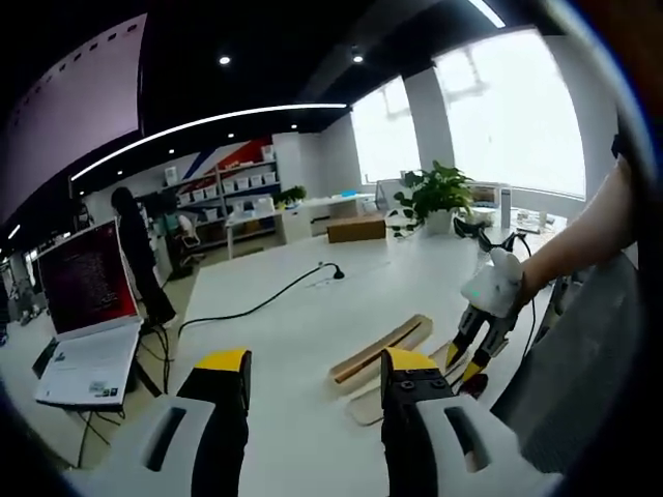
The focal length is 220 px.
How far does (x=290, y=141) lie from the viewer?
5736 mm

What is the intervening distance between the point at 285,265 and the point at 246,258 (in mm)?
325

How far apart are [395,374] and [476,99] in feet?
11.00

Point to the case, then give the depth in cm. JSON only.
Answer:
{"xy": [410, 333], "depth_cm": 40.6}

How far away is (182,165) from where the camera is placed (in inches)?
196.80

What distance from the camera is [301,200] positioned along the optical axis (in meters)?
3.67

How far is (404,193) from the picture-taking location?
3.559 feet

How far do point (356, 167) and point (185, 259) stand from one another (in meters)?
4.55

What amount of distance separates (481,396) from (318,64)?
13.367 ft

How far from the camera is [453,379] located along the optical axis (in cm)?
27.4

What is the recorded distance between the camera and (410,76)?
8.409 ft

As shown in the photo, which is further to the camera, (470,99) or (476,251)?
(470,99)

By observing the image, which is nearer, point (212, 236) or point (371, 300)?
point (371, 300)

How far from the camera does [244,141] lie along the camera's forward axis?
546.6 cm

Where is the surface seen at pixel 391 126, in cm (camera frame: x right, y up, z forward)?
(124.3, 237.2, 354.6)

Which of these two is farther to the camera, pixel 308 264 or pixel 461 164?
pixel 461 164

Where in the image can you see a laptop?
(85, 310)

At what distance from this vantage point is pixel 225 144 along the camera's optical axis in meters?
5.29

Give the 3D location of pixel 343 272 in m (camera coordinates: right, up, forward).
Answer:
(0.063, -0.075, 0.777)
